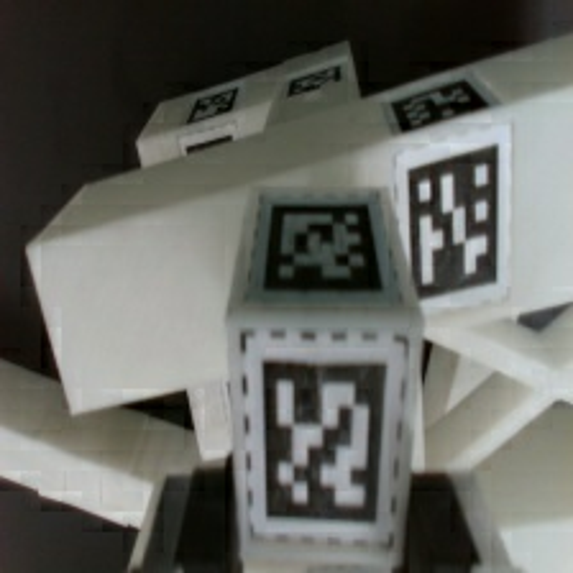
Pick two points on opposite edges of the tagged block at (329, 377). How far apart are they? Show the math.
True size ≈ 2.9 cm
Endpoints: (231, 377), (415, 377)
Size in pixels = 415 − 231 = 184 px
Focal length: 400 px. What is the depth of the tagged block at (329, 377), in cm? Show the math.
Distance from the camera = focal length × true size / size in pixels = 400 × 2.9 / 184 = 6.3 cm
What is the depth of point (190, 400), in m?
0.196
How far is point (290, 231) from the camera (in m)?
0.074
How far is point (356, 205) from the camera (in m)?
0.078
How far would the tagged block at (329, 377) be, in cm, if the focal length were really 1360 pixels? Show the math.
Distance from the camera = focal length × true size / size in pixels = 1360 × 2.9 / 184 = 21.4 cm
